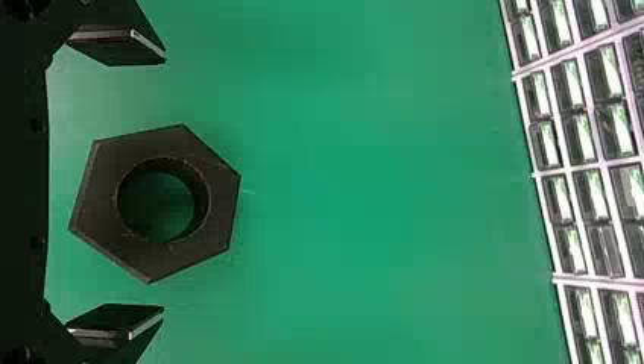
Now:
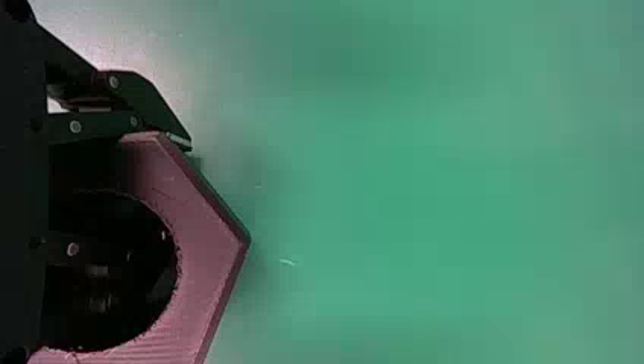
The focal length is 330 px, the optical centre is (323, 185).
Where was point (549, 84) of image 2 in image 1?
[399, 74]
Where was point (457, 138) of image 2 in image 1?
[344, 110]
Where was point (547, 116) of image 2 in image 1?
[399, 95]
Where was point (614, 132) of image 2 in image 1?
[440, 105]
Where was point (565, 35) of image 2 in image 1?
[408, 43]
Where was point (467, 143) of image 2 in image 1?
[350, 113]
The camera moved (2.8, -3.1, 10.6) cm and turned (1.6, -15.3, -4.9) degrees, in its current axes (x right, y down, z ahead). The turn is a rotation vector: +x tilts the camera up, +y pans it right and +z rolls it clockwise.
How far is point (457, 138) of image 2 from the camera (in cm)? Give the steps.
In image 1: (344, 110)
Lens distortion: small
Corrected for the turn = (344, 110) rotated by (-1.6, 15.3, 4.9) degrees = (442, 122)
Disparity in y = 122 − 138 = -16 px
Pixels from centre = 122 − 185 = -63 px
Depth = (focal length × move down − pixels from centre × move ahead) ÷ disparity = (330 × (-3.1) − (-63) × 10.6) ÷ (-16) = (-1023 − (-667.8)) ÷ (-16) = -355.2 ÷ (-16) = 22.2 cm
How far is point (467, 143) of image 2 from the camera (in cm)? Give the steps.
In image 1: (350, 113)
Lens distortion: small
Corrected for the turn = (350, 113) rotated by (-1.6, 15.3, 4.9) degrees = (449, 125)
Disparity in x = 449 − 467 = -18 px
Pixels from centre = 449 − 323 = 126 px
Depth = (focal length × move right − pixels from centre × move ahead) ÷ disparity = (330 × 2.8 − 126 × 10.6) ÷ (-18) = (924 − 1335.6) ÷ (-18) = -411.6 ÷ (-18) = 22.9 cm
